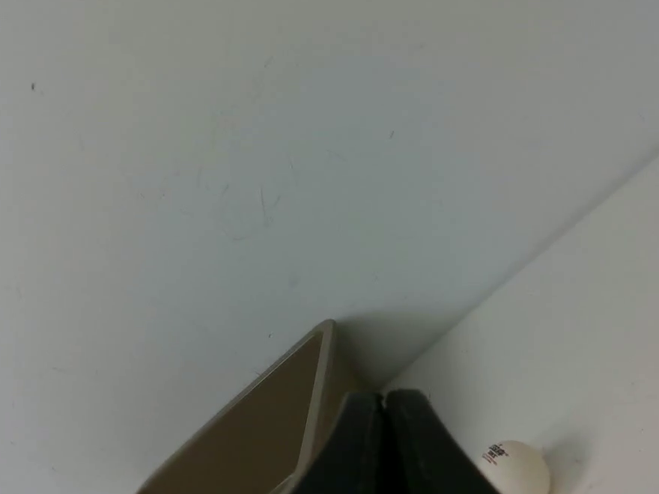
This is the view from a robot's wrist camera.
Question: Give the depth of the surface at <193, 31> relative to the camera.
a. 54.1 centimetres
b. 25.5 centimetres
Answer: a

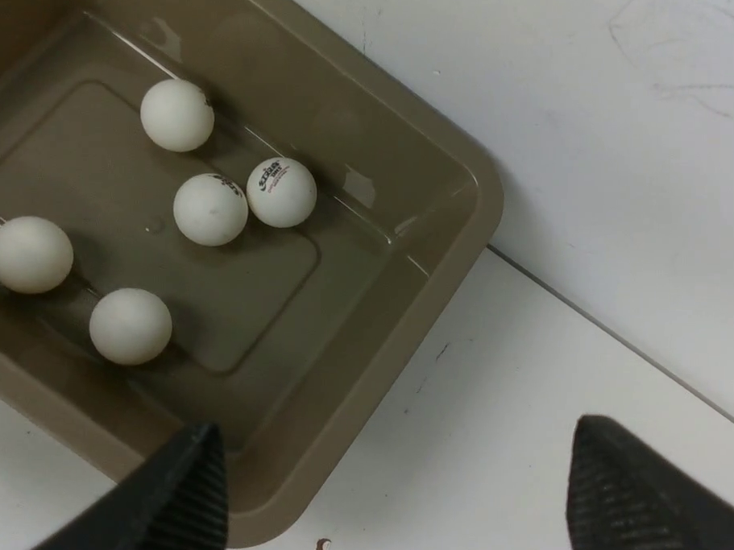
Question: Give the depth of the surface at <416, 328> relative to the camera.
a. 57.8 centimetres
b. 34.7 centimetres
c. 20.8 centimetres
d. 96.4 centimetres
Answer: b

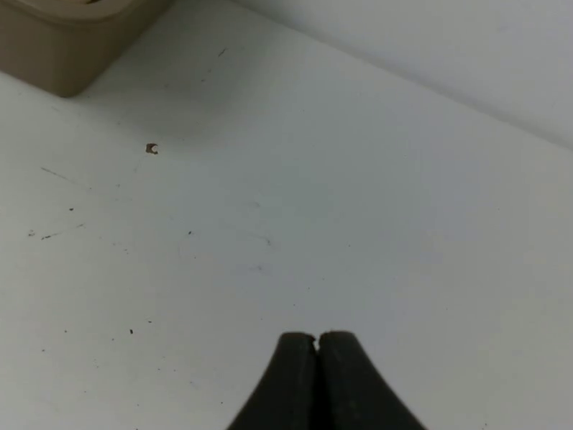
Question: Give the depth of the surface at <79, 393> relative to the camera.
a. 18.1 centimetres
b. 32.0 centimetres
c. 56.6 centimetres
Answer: b

